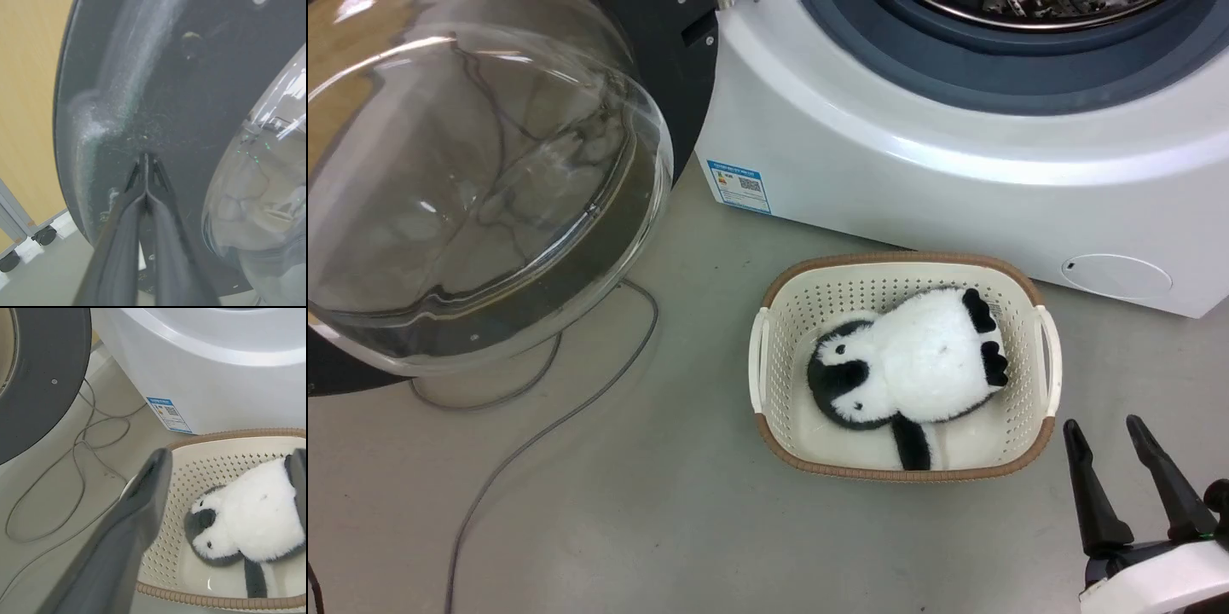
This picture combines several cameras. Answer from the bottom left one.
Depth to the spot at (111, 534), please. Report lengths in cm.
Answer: 8.1 centimeters.
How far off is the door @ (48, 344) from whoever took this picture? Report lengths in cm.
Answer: 45.2 centimeters.
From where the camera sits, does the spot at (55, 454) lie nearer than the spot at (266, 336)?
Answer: Nope.
